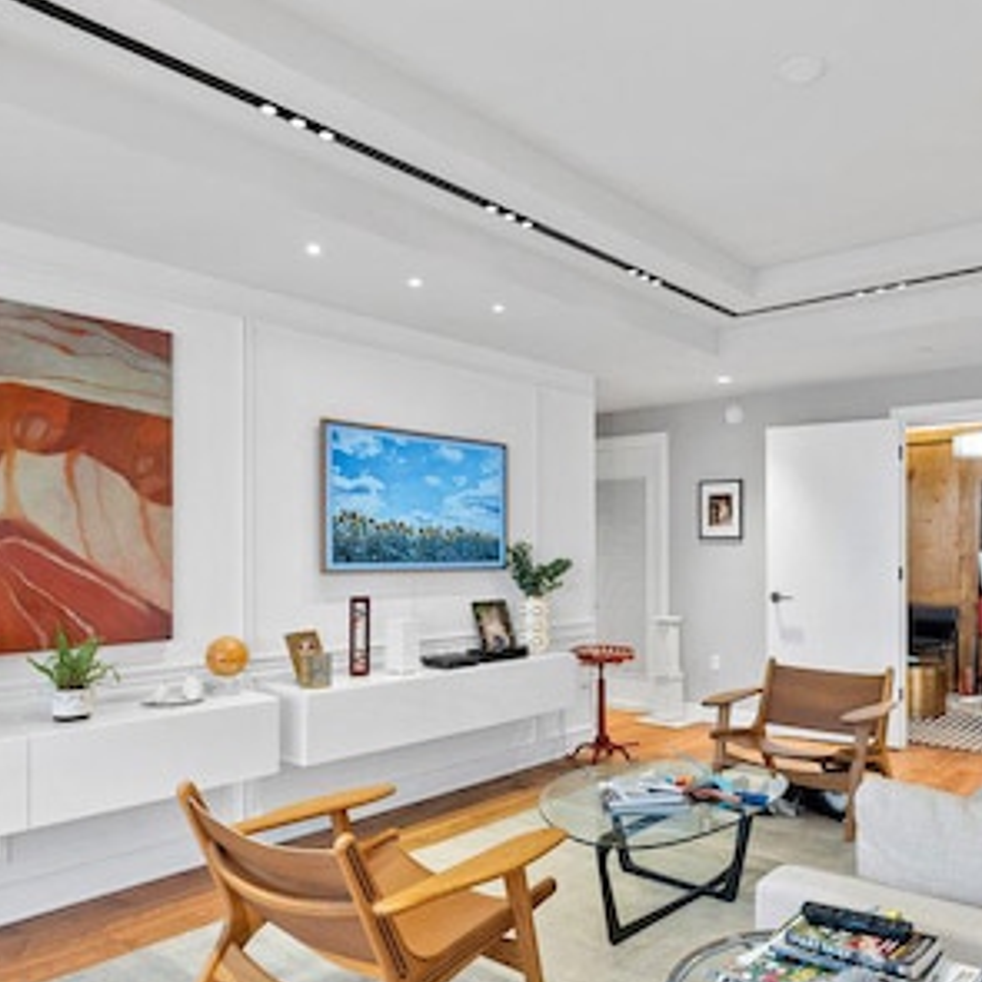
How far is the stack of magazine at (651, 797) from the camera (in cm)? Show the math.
Endpoints: (600, 798), (688, 793)
True size ≈ 31.0 cm
Apparent size = √((688 - 600)² + (798 - 793)²) = 88 px
Focal length ≈ 910 px
Distance from the camera = focal length × true size / apparent size = 910 × 31.0 / 88 = 320.6 cm
